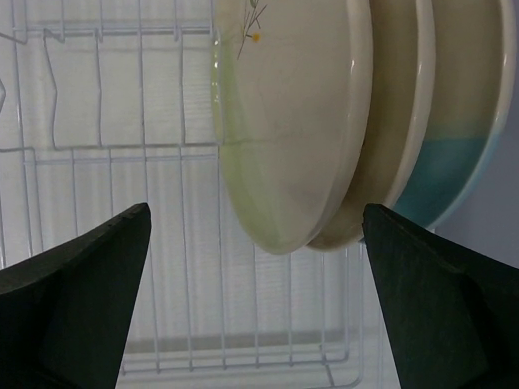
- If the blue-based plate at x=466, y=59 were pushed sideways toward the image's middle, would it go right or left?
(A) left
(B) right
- A
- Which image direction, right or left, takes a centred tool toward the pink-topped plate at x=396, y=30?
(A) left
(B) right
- B
